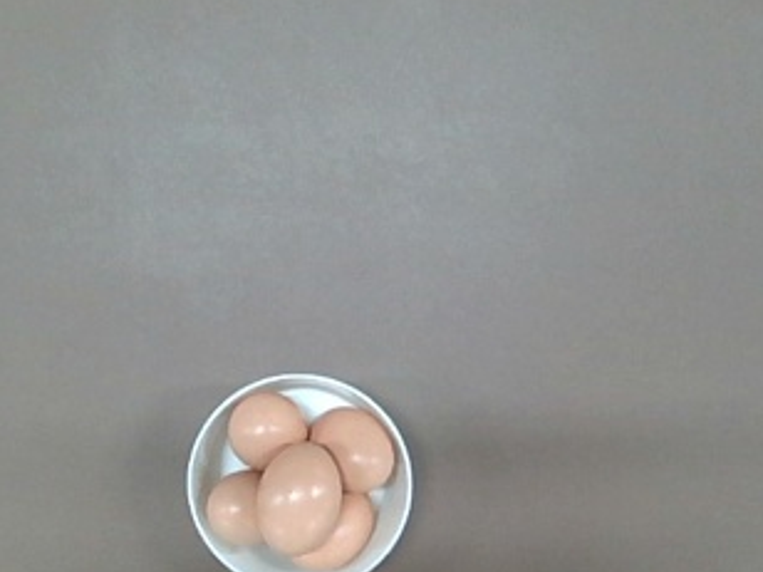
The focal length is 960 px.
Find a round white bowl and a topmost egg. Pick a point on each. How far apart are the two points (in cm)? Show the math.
Round white bowl: pixel (318, 394), depth: about 53.6 cm
Topmost egg: pixel (263, 424), depth: about 49.9 cm
Difference across the image: about 3.2 cm
Depth difference = 53.6 - 49.9 = 3.7 cm
Straight-line distance = sqrt(difference across the image^2 + depth difference^2) = sqrt(3.2^2 + 3.7^2) = 4.9 cm
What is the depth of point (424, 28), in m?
0.514
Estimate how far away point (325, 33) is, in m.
0.515
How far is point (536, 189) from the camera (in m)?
0.526
